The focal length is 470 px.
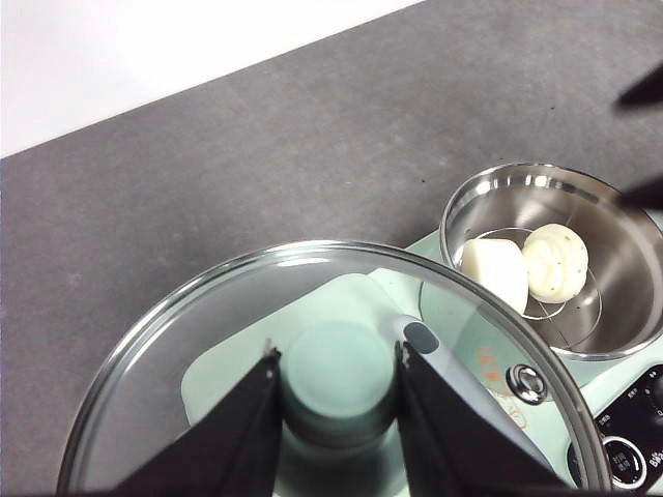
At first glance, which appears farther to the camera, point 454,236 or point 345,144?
point 345,144

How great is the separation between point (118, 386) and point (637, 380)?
14.32 inches

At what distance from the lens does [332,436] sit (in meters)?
0.10

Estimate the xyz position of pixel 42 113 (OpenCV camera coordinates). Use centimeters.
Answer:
(-32.6, -15.0, 52.1)

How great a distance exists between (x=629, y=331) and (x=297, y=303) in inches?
10.08

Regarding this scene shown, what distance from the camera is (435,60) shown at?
26.01 inches

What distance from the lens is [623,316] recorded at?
343 mm

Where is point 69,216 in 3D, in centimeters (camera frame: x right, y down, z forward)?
(-27.8, -3.3, 48.9)

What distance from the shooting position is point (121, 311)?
433 millimetres

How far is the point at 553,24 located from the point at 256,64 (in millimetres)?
454

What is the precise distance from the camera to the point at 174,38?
1.812 feet

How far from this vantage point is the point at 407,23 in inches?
28.01

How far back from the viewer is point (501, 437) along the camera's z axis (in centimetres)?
7.9

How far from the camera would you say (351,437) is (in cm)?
9.9

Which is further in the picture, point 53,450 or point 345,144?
point 345,144

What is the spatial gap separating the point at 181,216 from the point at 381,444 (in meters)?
0.43

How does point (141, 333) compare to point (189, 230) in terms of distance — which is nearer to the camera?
point (141, 333)
